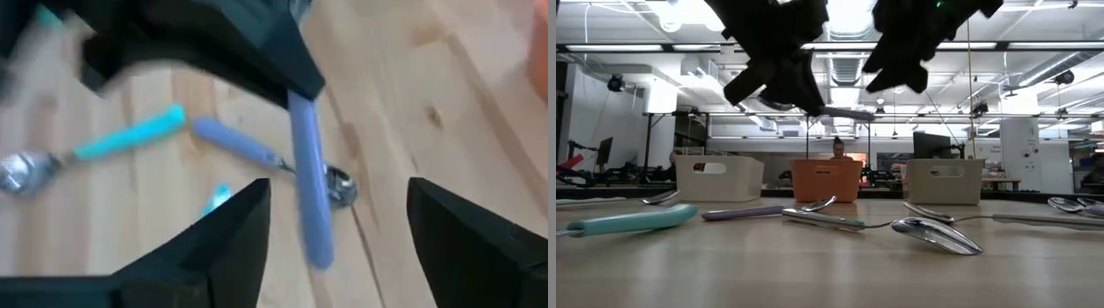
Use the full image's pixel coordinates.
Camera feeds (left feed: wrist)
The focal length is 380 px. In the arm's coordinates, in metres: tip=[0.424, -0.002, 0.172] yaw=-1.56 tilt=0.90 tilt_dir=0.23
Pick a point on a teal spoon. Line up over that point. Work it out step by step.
Teal spoon: at (106, 146)
Going straight down, the gripper lands at: (397, 279)
Error right in the image ≈ -0.248 m
Error up in the image ≈ 0.121 m
Image right, in the arm's axes = (cos(yaw), sin(yaw)) = (cos(-1.56), sin(-1.56)) = (0.011, -1.000)
Image up, in the arm's axes = (-sin(yaw), cos(yaw)) = (1.000, 0.011)
Move = error right × image right + error up × image up = -0.248 × (0.011, -1.000) + 0.121 × (1.000, 0.011) = (0.118, 0.249) m
Target = tip + move = (0.424, -0.002) + (0.118, 0.249) = (0.542, 0.247) m
Distance to move = √(0.118² + 0.249²) = 0.276 m
Lined up already (within 0.02 m)? 0.276 ≥ 0.02, so no
